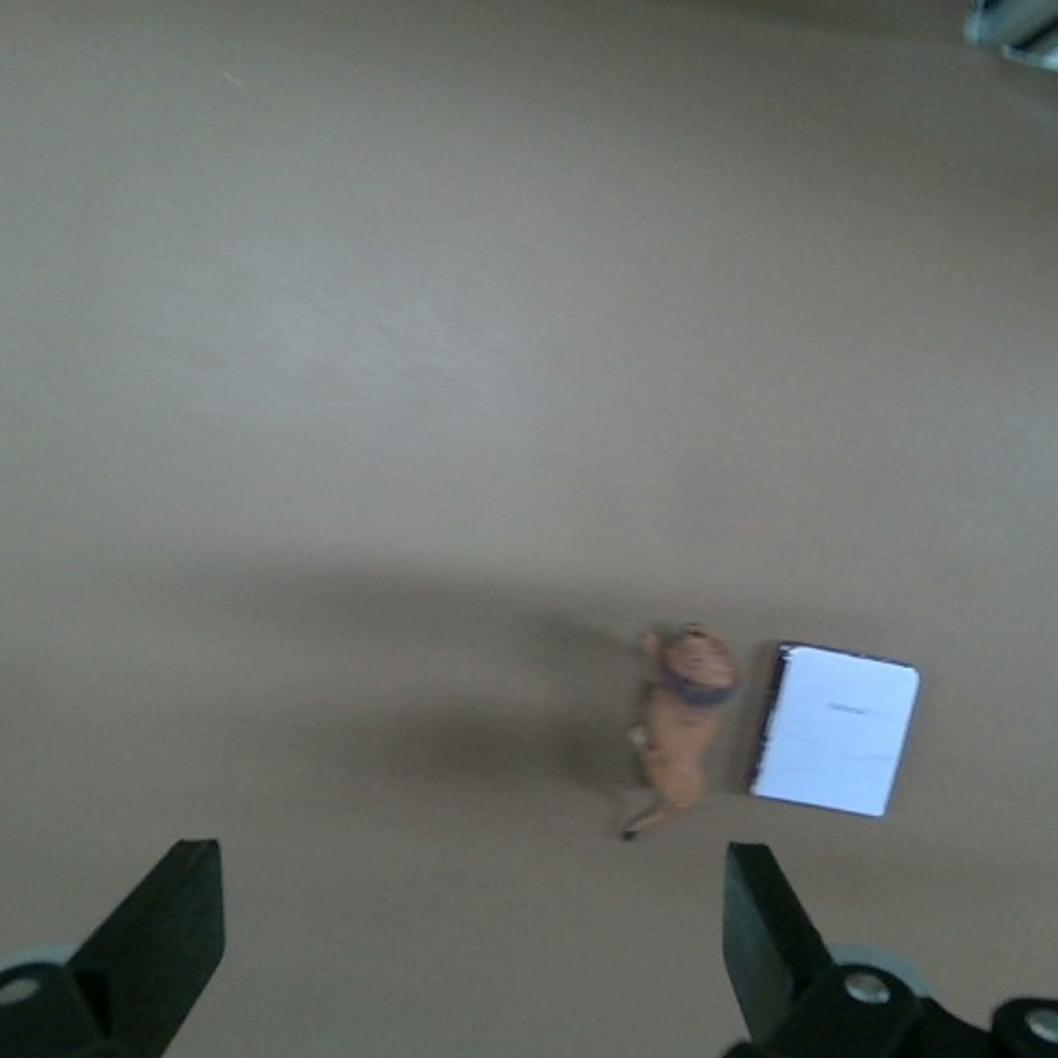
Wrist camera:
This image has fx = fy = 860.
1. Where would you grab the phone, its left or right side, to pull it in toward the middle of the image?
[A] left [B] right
A
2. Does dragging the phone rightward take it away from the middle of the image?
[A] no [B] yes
B
